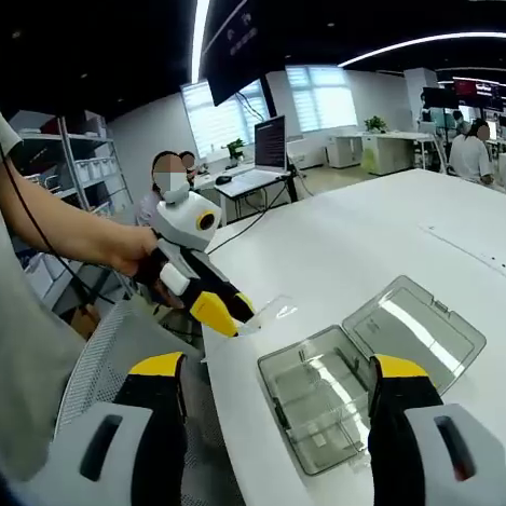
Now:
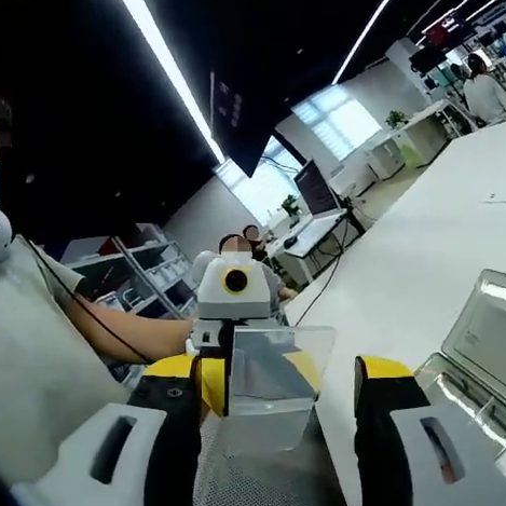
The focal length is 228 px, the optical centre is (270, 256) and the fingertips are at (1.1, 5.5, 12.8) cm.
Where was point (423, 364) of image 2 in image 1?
[320, 332]
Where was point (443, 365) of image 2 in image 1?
[340, 340]
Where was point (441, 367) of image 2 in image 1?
[337, 341]
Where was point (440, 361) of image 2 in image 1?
[338, 335]
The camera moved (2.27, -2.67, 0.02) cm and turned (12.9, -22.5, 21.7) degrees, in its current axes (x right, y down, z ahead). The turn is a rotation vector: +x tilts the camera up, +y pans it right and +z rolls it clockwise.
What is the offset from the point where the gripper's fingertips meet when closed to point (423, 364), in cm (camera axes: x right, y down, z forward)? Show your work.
Match in image 1: (320, 332)
Lens distortion: too large to triangulate
Depth by eye ≈ 20.6 cm
Right of the camera ≈ 18.3 cm
Down from the camera ≈ 12.9 cm
From the fingertips = (right, down, depth) - fingertips = (18.3, 12.9, 20.6) - (1.1, 5.5, 12.8) = (17.2, 7.4, 7.8) cm
Between the fingers? no
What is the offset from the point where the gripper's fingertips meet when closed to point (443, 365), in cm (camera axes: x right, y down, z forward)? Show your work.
Match in image 1: (340, 340)
Lens distortion: too large to triangulate
Depth by eye ≈ 19.4 cm
Right of the camera ≈ 21.1 cm
Down from the camera ≈ 13.2 cm
From the fingertips = (right, down, depth) - fingertips = (21.1, 13.2, 19.4) - (1.1, 5.5, 12.8) = (20.0, 7.7, 6.6) cm
Between the fingers? no
